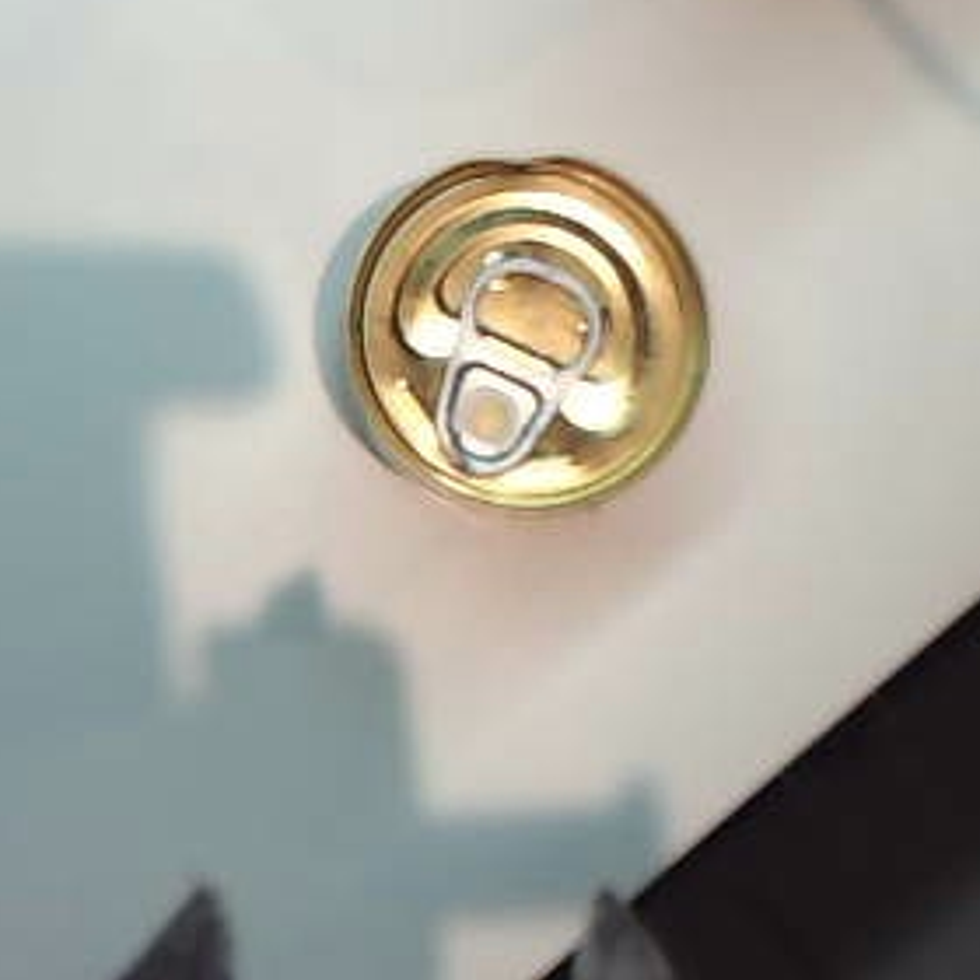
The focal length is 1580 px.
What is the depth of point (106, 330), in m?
0.256
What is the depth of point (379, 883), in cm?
25.5
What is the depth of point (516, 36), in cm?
27.4
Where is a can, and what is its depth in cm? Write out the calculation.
Pixel: (526, 330)
Edge pixels: (344, 334), (705, 334)
Size in the image = 705 - 344 = 361 px
Physical size ~ 5.3 cm
Distance from the camera = focal length * physical size / size in the image = 1580 * 5.3 / 361 = 23.2 cm
